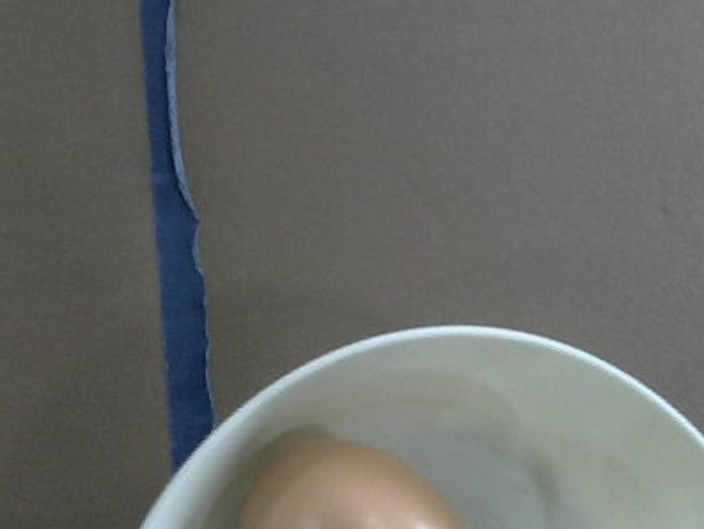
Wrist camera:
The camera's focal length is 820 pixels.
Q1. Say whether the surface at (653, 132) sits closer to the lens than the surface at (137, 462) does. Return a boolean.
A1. False

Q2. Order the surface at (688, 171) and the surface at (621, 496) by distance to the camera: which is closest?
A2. surface at (621, 496)

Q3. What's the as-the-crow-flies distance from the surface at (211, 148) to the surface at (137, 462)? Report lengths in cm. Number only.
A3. 7.4

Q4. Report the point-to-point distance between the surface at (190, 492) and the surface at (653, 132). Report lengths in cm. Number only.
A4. 14.7

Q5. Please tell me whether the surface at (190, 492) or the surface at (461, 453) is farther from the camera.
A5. surface at (461, 453)

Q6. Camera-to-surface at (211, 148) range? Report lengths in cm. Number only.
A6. 19.9

